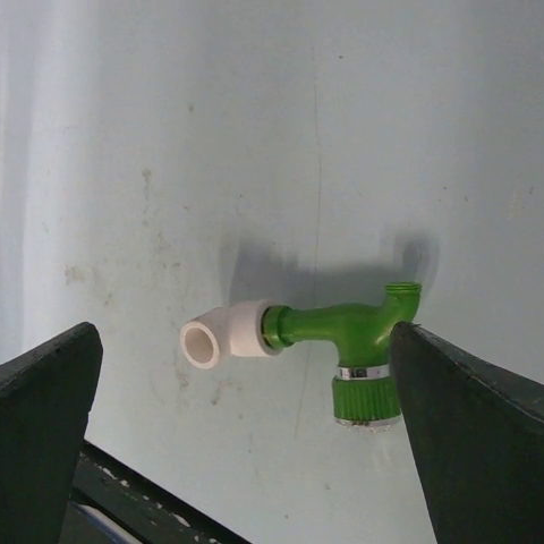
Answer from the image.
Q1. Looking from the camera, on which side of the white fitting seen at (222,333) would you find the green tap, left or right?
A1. right

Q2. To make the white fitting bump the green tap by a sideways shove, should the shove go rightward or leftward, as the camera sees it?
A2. rightward

